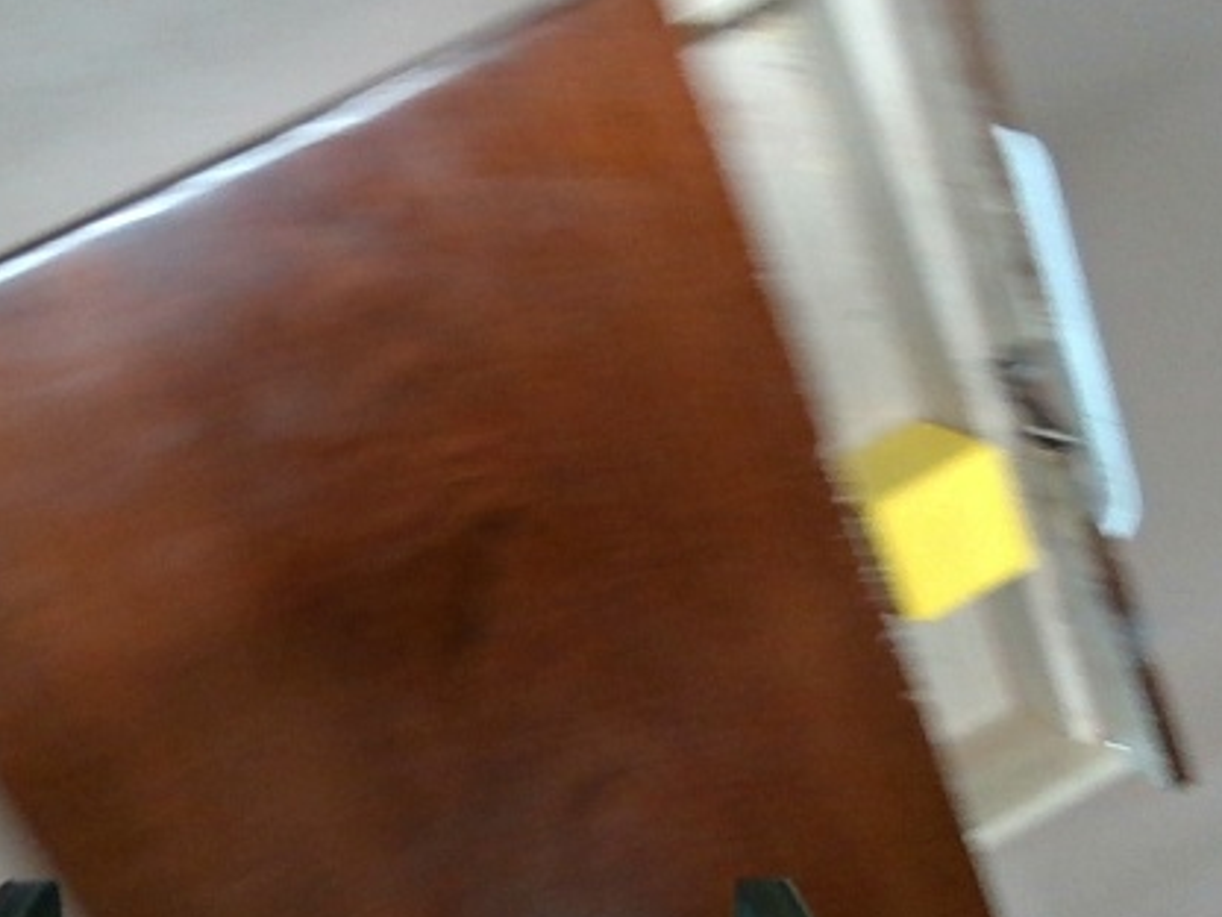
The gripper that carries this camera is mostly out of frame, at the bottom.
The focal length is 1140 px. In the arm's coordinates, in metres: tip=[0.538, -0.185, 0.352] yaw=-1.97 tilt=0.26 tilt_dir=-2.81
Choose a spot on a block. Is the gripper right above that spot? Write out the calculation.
Block: pixel (944, 518)
Going straight down, the gripper lands at: (335, 559)
Offset right in the image: about 0.211 m
Offset up in the image: about -0.019 m (as if seen from straight overhead; perspective puts the point's pixel above the landing spot)
Image right, in the arm's axes = (cos(yaw), sin(yaw)) = (cos(-1.97), sin(-1.97)) = (-0.389, -0.921)
Image up, in the arm's axes = (-sin(yaw), cos(yaw)) = (0.921, -0.389)
Move = offset right * image right + offset up * image up = 0.211 * (-0.389, -0.921) + (-0.019) * (0.921, -0.389) = (-0.100, -0.187) m
New position = tip + move = (0.538, -0.185) + (-0.100, -0.187) = (0.438, -0.372) m
Distance to move = sqrt((-0.100)^2 + (-0.187)^2) = 0.212 m
Lined up (within 0.02 m)? 0.212 >= 0.02, so no
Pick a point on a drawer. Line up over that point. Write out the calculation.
Drawer: pixel (859, 201)
Going straight down, the gripper lands at: (335, 559)
Offset right in the image: about 0.186 m
Offset up in the image: about 0.087 m
Image right, in the arm's axes = (cos(yaw), sin(yaw)) = (cos(-1.97), sin(-1.97)) = (-0.389, -0.921)
Image up, in the arm's axes = (-sin(yaw), cos(yaw)) = (0.921, -0.389)
Move = offset right * image right + offset up * image up = 0.186 * (-0.389, -0.921) + 0.087 * (0.921, -0.389) = (0.008, -0.205) m
New position = tip + move = (0.538, -0.185) + (0.008, -0.205) = (0.546, -0.390) m
Distance to move = sqrt(0.008^2 + (-0.205)^2) = 0.205 m
Lined up before moving (within 0.02 m)? 0.205 >= 0.02, so no
